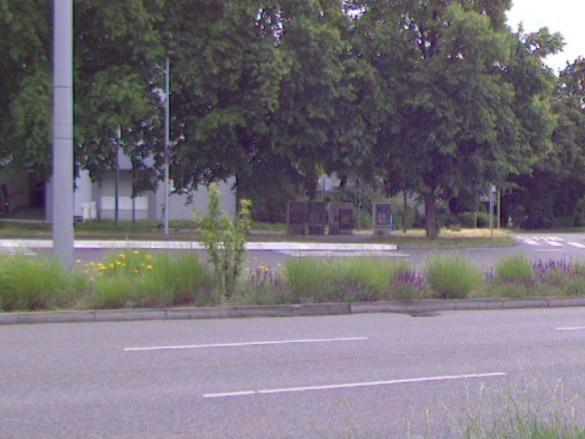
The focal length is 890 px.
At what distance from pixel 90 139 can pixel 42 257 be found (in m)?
18.1

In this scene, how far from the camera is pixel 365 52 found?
3437 cm

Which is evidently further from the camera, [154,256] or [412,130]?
[412,130]

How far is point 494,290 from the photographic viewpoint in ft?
52.5

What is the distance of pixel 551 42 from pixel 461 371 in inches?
1155

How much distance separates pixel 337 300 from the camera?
14.8m

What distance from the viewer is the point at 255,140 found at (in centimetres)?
3445

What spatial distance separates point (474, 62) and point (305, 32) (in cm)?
640

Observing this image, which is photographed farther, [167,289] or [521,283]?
[521,283]

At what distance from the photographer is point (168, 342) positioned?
1047cm

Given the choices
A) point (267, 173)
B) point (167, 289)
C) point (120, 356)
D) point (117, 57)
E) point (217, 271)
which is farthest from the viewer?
point (267, 173)

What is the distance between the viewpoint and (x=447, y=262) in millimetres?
16080

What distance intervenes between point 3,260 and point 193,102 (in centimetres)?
2114

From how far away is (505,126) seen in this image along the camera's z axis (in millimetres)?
35185

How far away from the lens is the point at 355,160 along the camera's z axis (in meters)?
35.4

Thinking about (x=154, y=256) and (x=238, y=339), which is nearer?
(x=238, y=339)

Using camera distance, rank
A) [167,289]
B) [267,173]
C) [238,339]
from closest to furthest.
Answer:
[238,339] → [167,289] → [267,173]

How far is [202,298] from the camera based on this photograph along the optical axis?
14.6m

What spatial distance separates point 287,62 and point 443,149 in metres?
7.50

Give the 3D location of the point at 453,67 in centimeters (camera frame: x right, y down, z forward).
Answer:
(586, -529, 3177)

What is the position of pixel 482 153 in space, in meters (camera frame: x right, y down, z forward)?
(7.43, -2.48, 34.11)

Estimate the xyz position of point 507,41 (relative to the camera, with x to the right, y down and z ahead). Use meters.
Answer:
(8.53, -6.79, 34.49)

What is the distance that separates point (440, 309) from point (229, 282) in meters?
3.72
